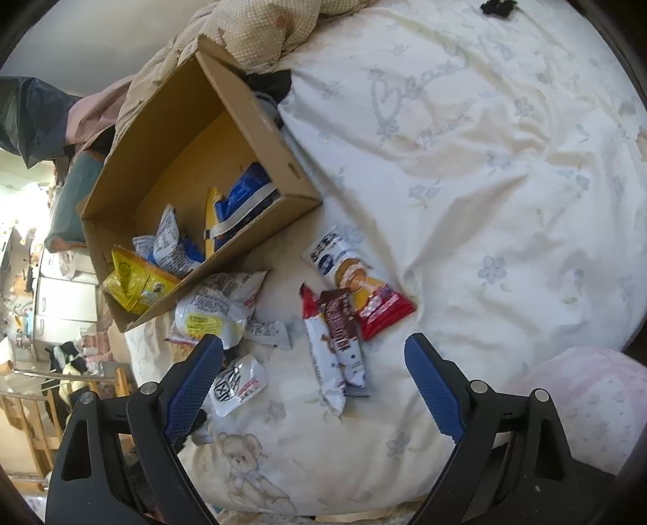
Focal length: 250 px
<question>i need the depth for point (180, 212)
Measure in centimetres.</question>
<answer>Around 29.5 centimeters.</answer>
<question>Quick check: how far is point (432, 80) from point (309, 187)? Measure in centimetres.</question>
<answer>roughly 17.2 centimeters</answer>
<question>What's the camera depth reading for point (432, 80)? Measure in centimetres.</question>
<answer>About 17.3 centimeters from the camera.</answer>
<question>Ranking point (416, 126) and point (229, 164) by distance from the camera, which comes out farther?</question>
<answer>Point (229, 164).</answer>
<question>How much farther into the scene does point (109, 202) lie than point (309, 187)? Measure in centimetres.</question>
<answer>About 4.8 centimeters further away.</answer>
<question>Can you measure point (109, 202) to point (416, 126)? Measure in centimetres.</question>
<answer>Straight line: 39.5 centimeters.</answer>
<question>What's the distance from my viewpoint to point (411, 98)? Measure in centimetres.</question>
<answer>The depth is 18.6 centimeters.</answer>
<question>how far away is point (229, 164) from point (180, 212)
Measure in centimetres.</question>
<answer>Straight line: 9.9 centimeters.</answer>
